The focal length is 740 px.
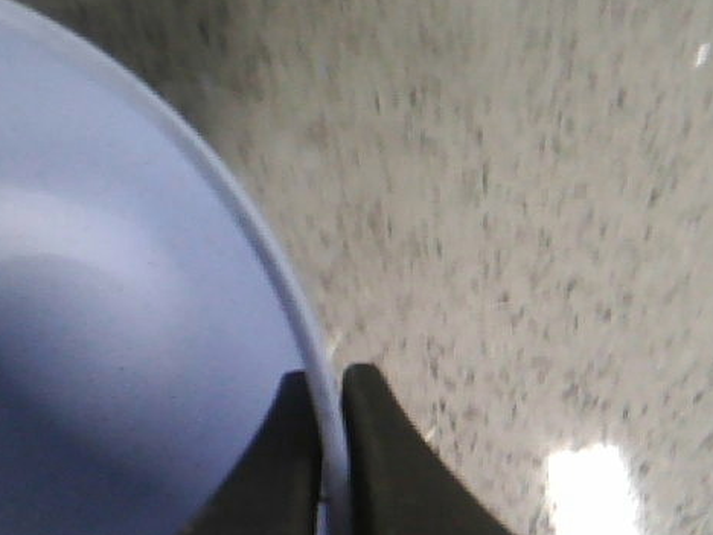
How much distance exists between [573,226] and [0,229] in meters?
0.14

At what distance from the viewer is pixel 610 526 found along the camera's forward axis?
0.22 metres

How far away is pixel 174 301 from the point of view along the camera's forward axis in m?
0.15

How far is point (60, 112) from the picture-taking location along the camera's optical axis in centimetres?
12.5

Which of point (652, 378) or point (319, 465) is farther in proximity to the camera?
point (652, 378)

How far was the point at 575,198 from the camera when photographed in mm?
205

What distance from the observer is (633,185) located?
20.4cm

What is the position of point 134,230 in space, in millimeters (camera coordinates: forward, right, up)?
(143, -43, 7)

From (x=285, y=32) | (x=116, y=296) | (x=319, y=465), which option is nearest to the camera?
(x=319, y=465)

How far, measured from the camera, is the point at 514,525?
0.22m

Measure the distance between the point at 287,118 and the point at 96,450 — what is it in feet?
0.32

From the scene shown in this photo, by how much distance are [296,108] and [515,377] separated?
0.10 metres

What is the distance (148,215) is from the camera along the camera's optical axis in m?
0.14

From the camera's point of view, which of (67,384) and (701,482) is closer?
(67,384)

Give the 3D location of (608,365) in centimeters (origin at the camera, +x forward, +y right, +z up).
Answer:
(21.1, 7.0, -2.7)

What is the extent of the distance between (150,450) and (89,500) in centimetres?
1.6

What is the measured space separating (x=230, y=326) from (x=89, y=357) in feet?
0.10

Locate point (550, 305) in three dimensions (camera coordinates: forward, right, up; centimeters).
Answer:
(20.9, 5.4, -1.0)

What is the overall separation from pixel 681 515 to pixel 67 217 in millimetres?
182

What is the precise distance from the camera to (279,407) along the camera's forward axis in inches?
3.95

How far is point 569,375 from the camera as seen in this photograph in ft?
0.69

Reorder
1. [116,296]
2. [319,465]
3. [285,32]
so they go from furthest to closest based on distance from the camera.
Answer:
[285,32] → [116,296] → [319,465]

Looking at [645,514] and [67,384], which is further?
[645,514]
